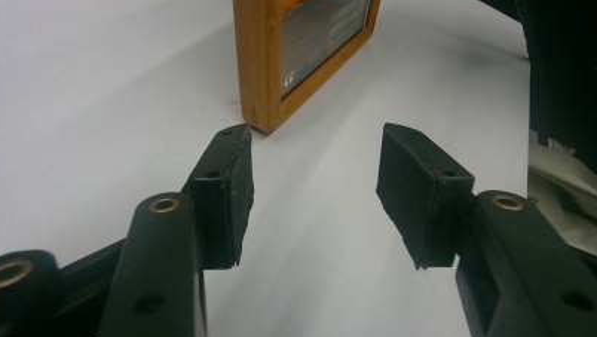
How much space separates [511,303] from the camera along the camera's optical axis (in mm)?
55

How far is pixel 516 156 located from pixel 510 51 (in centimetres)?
20.4

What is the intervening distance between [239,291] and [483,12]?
0.50 metres

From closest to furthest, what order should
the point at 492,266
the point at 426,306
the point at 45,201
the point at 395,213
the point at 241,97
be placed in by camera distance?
the point at 492,266, the point at 395,213, the point at 45,201, the point at 426,306, the point at 241,97

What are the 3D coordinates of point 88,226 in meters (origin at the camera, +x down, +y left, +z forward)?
(0.025, 0.092, 0.140)

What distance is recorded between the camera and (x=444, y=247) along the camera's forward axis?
0.08 metres

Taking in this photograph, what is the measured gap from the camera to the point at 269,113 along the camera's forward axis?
18.7cm

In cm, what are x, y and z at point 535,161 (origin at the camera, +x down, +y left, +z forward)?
(-0.7, -23.7, 32.1)

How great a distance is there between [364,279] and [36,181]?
0.16m

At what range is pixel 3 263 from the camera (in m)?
0.06

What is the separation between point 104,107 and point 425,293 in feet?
0.66

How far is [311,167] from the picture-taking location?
0.643ft

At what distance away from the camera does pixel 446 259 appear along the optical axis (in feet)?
0.28

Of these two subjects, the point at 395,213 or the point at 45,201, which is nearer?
the point at 395,213

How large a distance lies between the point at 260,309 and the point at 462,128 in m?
0.22

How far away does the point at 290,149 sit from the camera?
0.20 m

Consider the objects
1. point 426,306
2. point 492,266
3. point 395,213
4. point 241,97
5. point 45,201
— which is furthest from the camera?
point 241,97

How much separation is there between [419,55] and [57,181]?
1.032 ft

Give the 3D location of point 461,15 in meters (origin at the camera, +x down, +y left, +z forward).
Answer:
(-0.202, -0.214, 0.420)

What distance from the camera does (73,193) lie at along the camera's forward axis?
0.481 feet

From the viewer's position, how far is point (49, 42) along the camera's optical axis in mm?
196

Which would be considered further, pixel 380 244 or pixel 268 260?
pixel 380 244

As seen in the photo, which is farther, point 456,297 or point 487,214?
point 456,297
